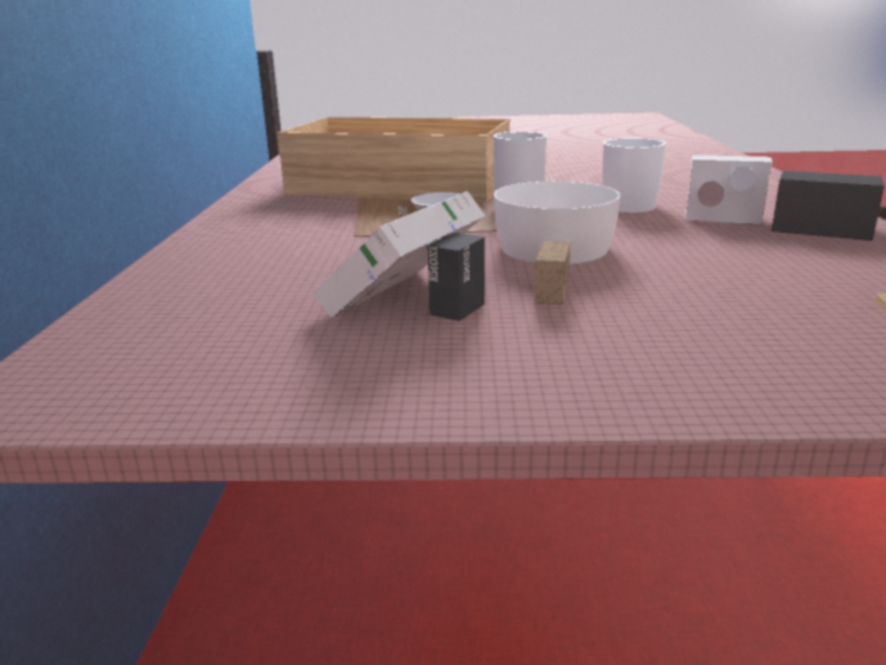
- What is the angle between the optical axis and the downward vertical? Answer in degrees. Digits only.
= 67
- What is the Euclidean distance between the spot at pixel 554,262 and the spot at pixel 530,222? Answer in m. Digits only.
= 0.118
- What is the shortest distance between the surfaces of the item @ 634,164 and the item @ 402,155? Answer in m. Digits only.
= 0.156
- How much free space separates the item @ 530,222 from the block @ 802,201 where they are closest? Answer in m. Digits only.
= 0.200
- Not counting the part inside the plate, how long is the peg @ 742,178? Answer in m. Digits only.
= 0.006
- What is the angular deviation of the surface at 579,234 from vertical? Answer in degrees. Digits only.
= 6
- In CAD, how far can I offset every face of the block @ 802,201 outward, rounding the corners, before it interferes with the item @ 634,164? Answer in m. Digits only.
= 0.145
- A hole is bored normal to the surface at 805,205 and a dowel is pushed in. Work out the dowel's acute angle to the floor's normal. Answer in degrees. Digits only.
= 90
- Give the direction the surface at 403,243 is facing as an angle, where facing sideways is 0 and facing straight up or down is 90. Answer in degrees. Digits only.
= 41
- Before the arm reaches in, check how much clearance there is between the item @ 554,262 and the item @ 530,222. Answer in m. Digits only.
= 0.048
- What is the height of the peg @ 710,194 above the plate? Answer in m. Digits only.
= 0.008
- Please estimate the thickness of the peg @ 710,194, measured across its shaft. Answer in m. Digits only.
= 0.031
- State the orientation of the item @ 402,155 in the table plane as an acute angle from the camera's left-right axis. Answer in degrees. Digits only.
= 15
